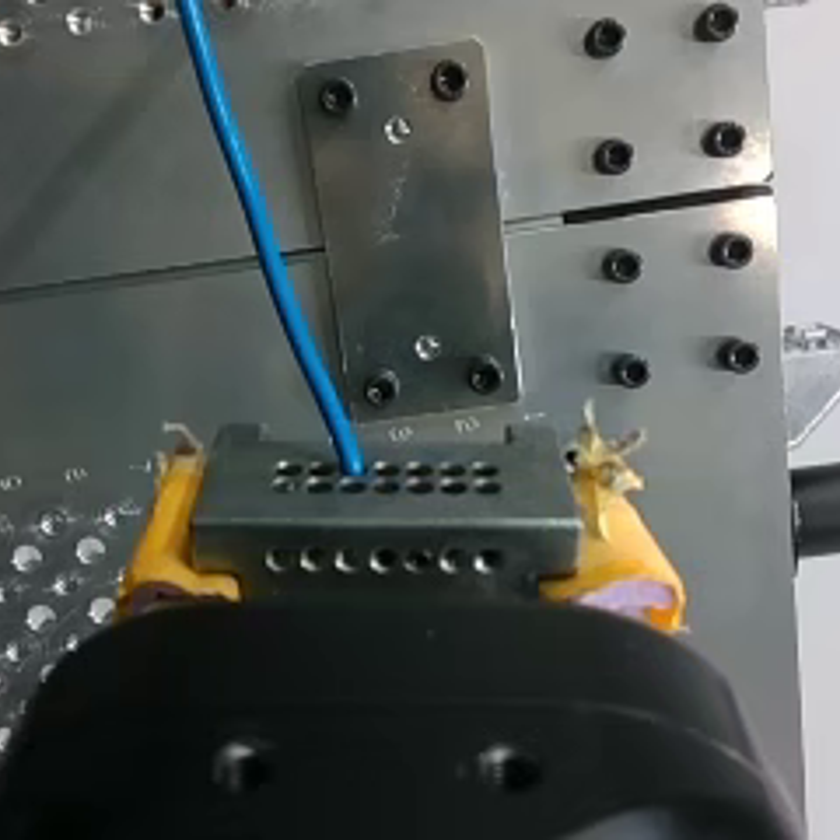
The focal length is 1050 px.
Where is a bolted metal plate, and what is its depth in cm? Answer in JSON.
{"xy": [404, 141], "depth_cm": 29.0}
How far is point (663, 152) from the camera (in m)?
0.294
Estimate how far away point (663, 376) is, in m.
0.309
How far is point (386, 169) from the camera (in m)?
0.292
